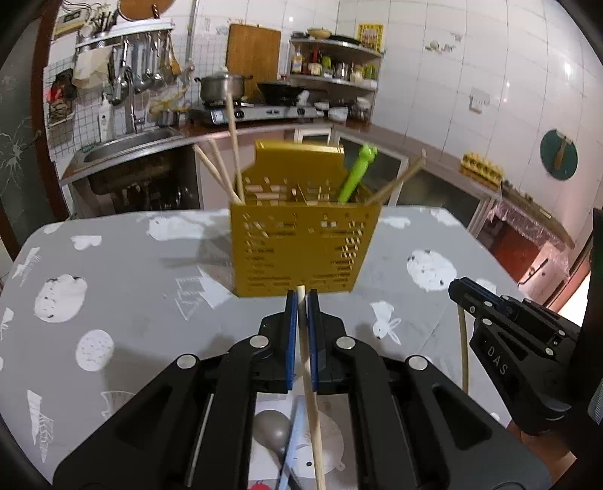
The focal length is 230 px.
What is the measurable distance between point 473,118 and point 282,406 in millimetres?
1849

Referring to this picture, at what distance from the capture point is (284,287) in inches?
10.85

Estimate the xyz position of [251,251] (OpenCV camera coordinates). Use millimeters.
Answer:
(-50, 12, 235)

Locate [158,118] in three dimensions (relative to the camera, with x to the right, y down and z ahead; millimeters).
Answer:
(-846, -716, 1047)

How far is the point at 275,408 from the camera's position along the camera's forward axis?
0.570 feet

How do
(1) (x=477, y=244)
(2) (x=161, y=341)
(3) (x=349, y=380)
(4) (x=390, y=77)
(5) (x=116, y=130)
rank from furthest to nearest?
1. (4) (x=390, y=77)
2. (5) (x=116, y=130)
3. (1) (x=477, y=244)
4. (2) (x=161, y=341)
5. (3) (x=349, y=380)

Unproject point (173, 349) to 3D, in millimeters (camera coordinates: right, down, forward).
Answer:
(-136, 116, 200)

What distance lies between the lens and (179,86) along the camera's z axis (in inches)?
41.14

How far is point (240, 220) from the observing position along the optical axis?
0.209 metres

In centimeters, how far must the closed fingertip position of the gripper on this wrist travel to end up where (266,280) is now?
14.0

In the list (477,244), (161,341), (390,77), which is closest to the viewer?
(161,341)

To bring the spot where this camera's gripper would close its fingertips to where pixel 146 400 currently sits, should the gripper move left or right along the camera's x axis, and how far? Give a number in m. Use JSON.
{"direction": "left", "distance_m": 0.042}

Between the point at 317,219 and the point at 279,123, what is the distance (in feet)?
3.660

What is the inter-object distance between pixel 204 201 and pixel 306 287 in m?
0.964

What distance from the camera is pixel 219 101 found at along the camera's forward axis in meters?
1.008

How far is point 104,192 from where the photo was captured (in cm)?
72.3

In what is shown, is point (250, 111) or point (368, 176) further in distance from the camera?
point (368, 176)

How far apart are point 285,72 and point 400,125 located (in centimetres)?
101.2

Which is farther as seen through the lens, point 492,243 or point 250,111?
point 492,243

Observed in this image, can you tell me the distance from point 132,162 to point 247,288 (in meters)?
0.890

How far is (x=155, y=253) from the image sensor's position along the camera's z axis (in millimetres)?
300

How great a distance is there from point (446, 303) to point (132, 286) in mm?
451

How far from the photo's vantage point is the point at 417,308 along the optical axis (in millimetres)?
287

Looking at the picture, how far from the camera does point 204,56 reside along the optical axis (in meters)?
1.032

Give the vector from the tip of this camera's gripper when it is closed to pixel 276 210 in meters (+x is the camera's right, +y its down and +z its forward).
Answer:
(-0.022, -0.062, 0.078)

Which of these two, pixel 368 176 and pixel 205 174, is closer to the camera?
pixel 205 174

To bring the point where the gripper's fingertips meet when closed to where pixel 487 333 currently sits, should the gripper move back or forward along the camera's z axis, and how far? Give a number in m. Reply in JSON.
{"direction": "back", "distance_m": 0.037}
